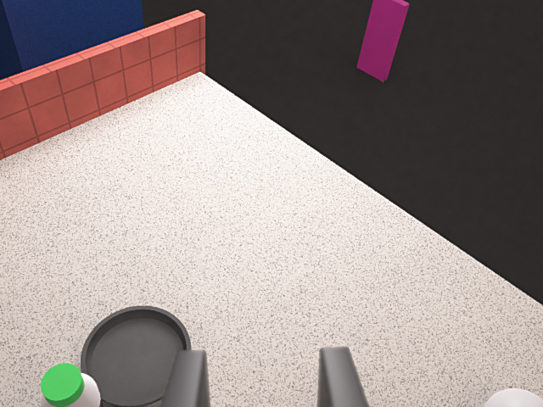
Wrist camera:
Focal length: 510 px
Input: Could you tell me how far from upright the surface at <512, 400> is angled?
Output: 54°
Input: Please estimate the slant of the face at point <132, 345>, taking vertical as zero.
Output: 90°
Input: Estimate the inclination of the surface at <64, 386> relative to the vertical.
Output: 90°
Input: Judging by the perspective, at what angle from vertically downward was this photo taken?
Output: 43°
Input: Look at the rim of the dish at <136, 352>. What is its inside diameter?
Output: 10 centimeters
